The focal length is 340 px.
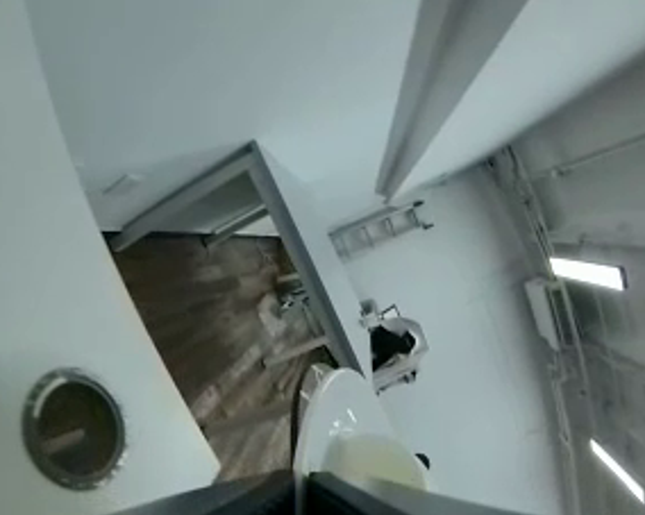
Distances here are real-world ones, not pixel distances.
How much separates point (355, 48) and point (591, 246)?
3.87m

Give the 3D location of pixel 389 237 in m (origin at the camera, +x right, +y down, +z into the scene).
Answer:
(0.985, -0.312, 5.053)

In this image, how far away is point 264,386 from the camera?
209.9 cm

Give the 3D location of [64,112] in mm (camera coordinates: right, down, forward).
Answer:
(-488, -300, 552)

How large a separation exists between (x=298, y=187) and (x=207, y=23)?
117.0 cm

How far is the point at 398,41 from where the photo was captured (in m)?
0.94

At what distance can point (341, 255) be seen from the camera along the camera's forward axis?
5.13 meters

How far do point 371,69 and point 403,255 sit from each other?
4.16 m

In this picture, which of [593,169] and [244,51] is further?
[593,169]

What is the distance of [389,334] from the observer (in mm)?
3158

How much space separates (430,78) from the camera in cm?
131.0

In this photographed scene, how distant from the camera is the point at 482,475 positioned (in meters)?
4.99

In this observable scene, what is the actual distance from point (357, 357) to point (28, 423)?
3.799 feet

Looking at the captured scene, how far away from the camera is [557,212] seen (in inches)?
152.64

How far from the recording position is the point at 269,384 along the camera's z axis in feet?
7.21

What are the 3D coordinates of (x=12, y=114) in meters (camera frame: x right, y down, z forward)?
(-0.225, -0.116, 0.194)

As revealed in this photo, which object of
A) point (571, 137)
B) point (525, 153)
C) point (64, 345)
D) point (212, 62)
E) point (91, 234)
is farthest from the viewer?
point (525, 153)

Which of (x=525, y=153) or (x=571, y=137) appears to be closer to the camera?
(x=571, y=137)

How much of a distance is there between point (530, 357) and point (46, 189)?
6.07 m

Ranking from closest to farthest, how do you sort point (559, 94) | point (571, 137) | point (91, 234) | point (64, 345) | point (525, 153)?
point (64, 345) → point (91, 234) → point (559, 94) → point (571, 137) → point (525, 153)

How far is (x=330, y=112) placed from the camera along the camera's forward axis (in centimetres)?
126.3

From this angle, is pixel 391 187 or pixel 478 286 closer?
pixel 391 187

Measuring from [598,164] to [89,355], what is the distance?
3970 millimetres
